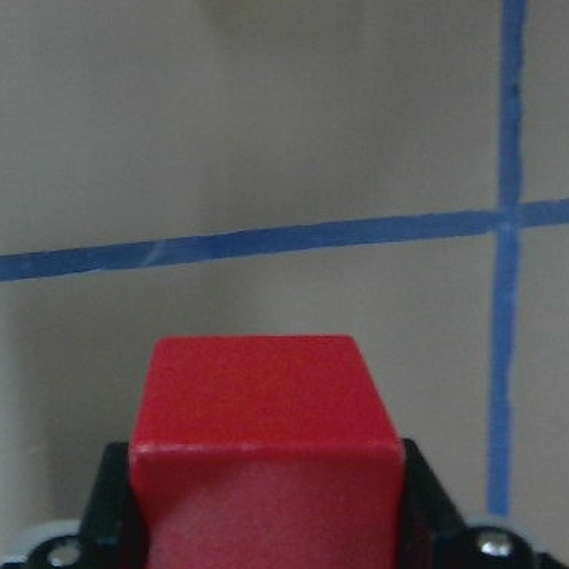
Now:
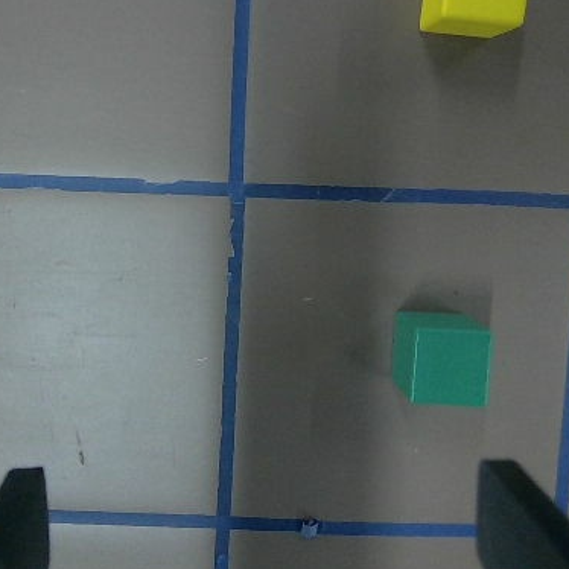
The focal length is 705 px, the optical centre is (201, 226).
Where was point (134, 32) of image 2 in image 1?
out of view
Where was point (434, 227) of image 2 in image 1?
[242, 297]
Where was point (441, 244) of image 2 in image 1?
[259, 323]
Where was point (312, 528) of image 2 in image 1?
out of view
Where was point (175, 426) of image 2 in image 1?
out of view
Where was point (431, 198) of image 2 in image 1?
[229, 248]
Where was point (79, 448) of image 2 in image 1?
out of view
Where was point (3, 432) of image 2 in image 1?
out of view
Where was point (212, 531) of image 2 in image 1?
out of view
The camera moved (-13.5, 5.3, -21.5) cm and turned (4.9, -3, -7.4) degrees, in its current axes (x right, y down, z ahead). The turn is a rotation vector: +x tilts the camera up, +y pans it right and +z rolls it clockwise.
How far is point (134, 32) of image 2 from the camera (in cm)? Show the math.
Match in image 1: out of view, so can't triangulate
Depth by eye ~ 47.1 cm
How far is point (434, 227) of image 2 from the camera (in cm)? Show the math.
Match in image 1: (242, 297)
Lens distortion: small
Corrected for the turn = (242, 297) rotated by (-4.9, 3, 7.4) degrees = (266, 366)
Parallax in x = 266 - 434 = -168 px
Pixels from centre = 266 - 201 = 65 px
Depth = (focal length * move right - pixels from centre * move ahead) / parallax = (705 * (-13.5) - 65 * (-21.5)) / (-168) = (-9517.5 - (-1397.5)) / (-168) = -8120 / (-168) = 48.3 cm
